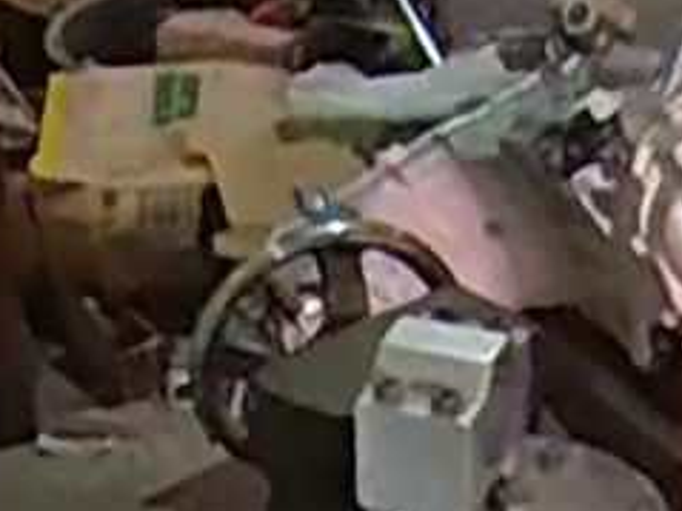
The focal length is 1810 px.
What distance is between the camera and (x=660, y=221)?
1.743m

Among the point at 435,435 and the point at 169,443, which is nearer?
the point at 435,435

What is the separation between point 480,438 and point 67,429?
1.430 meters

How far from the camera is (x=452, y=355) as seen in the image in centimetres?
61.6

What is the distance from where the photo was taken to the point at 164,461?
196.6cm

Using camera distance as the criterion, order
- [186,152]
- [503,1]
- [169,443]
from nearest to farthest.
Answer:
1. [169,443]
2. [186,152]
3. [503,1]

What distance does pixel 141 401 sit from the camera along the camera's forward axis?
2.105 metres

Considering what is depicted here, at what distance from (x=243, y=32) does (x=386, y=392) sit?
1.924 meters

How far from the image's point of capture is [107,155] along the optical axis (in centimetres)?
215.9

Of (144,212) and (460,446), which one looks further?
(144,212)

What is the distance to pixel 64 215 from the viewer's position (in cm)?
209.9

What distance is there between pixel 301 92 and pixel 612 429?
2.772 feet

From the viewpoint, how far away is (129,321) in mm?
2130

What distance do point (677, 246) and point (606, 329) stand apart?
125 mm

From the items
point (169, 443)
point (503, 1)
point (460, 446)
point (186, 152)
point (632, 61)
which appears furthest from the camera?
point (503, 1)

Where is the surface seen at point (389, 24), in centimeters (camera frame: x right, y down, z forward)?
(6.9, -33.3, 261.5)

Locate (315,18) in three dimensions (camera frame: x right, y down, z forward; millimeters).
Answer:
(-37, -336, 2569)

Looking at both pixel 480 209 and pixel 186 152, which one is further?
pixel 186 152

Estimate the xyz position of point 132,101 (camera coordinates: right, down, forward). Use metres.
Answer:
(-0.259, -0.192, 2.239)

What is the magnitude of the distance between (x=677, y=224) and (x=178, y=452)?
61.3 centimetres

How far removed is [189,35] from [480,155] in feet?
2.876

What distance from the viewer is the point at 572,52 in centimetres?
196.6

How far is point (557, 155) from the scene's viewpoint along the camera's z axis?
178.6cm
